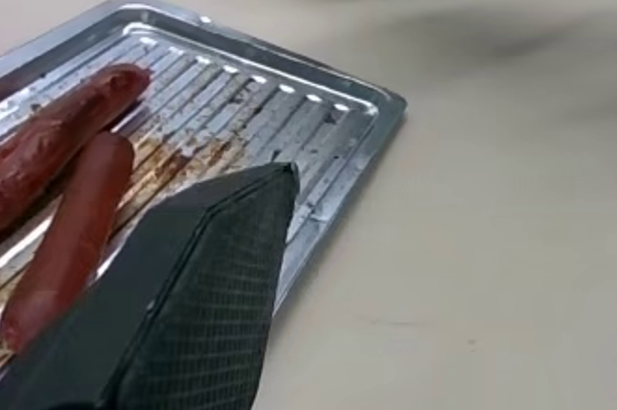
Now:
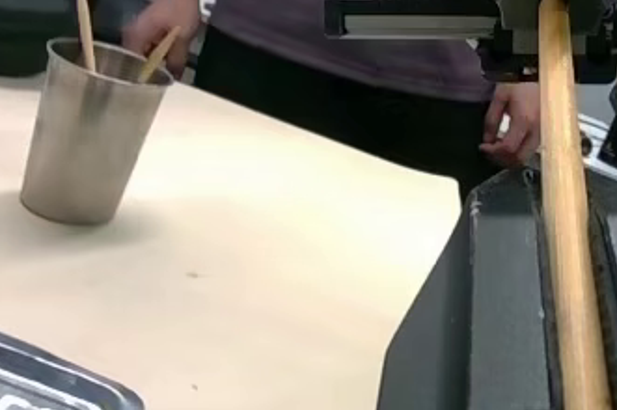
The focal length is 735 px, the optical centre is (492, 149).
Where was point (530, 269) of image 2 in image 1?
moved
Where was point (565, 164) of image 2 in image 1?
moved
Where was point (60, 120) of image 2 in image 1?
out of view
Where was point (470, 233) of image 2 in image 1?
on the gripper
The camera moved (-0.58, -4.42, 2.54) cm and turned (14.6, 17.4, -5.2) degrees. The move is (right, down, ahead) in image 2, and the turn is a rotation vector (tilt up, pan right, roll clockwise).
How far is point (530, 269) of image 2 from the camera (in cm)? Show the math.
Match in image 1: it moved, so can't triangulate
Estimated depth ≈ 6.8 cm
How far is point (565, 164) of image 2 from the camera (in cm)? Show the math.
Match in image 1: it moved, so can't triangulate
Estimated depth ≈ 8.2 cm
